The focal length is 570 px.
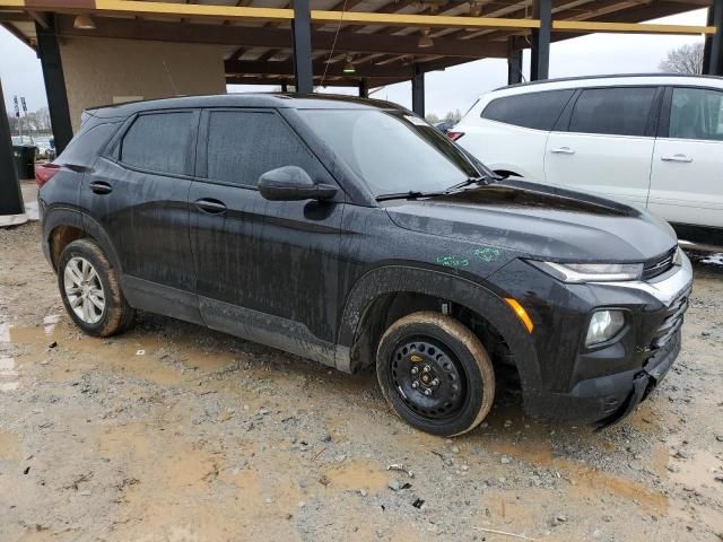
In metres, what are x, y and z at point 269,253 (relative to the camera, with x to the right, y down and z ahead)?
(-0.53, -0.10, 3.29)

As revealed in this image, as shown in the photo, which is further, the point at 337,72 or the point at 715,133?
the point at 337,72

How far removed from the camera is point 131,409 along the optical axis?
3404 mm

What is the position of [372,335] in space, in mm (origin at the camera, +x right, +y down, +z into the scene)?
(60, 360, 3182)

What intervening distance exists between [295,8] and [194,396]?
7138 mm

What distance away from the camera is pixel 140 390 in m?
3.64

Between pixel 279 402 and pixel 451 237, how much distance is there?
1507 mm

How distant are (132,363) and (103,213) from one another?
1.08m

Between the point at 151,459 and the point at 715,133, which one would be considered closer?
the point at 151,459

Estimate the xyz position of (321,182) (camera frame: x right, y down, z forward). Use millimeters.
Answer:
(-219, -485, 3139)

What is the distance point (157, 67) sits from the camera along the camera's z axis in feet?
41.4

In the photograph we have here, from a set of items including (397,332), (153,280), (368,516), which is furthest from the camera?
(153,280)

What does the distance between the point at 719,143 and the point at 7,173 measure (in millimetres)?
9683

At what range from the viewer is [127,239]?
13.1 feet

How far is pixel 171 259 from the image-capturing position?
12.4ft

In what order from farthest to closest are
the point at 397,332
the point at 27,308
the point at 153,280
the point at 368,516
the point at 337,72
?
the point at 337,72, the point at 27,308, the point at 153,280, the point at 397,332, the point at 368,516

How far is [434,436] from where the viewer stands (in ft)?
9.88

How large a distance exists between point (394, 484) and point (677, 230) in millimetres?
4413

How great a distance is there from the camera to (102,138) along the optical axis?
421 centimetres

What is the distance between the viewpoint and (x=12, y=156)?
30.1 feet

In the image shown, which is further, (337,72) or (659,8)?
(337,72)

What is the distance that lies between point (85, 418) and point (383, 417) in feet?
5.63

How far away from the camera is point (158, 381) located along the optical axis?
3773 millimetres
